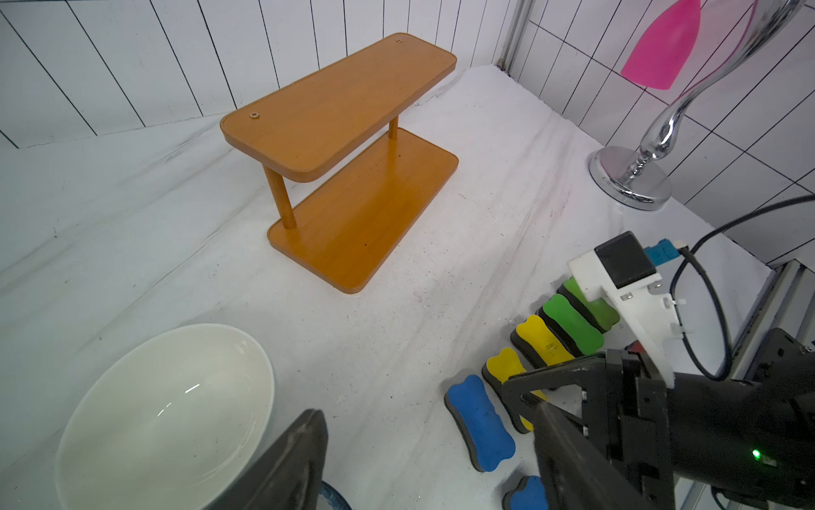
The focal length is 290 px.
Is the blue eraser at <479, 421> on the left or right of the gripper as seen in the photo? Easy: right.
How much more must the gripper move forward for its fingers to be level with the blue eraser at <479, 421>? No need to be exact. 10 cm forward.
